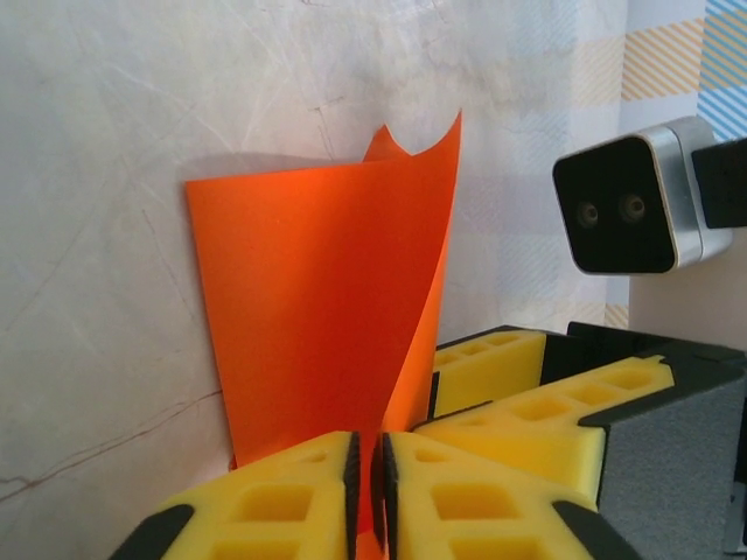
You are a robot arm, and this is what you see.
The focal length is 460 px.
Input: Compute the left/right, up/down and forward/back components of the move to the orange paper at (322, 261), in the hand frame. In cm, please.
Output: 1 centimeter to the left, 3 centimeters up and 3 centimeters forward
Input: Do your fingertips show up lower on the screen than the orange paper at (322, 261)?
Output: yes
